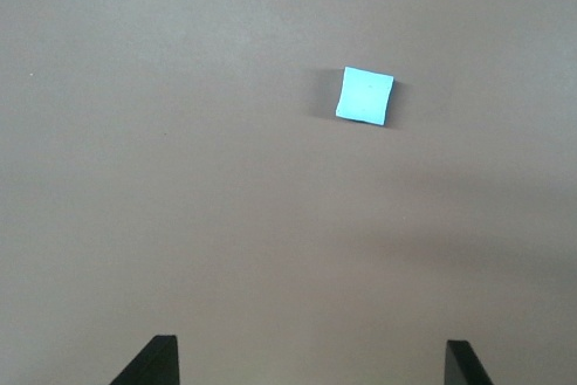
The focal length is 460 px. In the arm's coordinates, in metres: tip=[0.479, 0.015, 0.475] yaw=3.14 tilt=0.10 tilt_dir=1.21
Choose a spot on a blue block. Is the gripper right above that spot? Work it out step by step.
Blue block: at (366, 97)
Where the gripper would land: (345, 176)
Gap right in the picture ≈ 0.030 m
Gap up in the picture ≈ 0.106 m
Picture right, in the arm's axes = (cos(yaw), sin(yaw)) = (cos(3.14), sin(3.14)) = (-1.000, 0.002)
Picture up, in the arm's axes = (-sin(yaw), cos(yaw)) = (-0.002, -1.000)
Move = gap right × picture right + gap up × picture up = 0.030 × (-1.000, 0.002) + 0.106 × (-0.002, -1.000) = (-0.030, -0.106) m
New position = tip + move = (0.479, 0.015) + (-0.030, -0.106) = (0.449, -0.091) m
Length of the move = √((-0.030)² + (-0.106)²) = 0.110 m
Lined up (within 0.02 m)? 0.110 ≥ 0.02, so no
